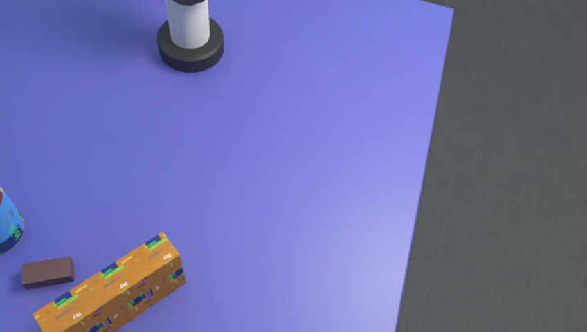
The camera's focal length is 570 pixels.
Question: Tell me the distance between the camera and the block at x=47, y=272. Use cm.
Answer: I'd estimate 70.4 cm.

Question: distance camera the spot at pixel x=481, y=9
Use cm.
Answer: Roughly 210.0 cm.

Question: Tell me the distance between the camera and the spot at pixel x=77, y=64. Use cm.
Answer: That's 90.5 cm.

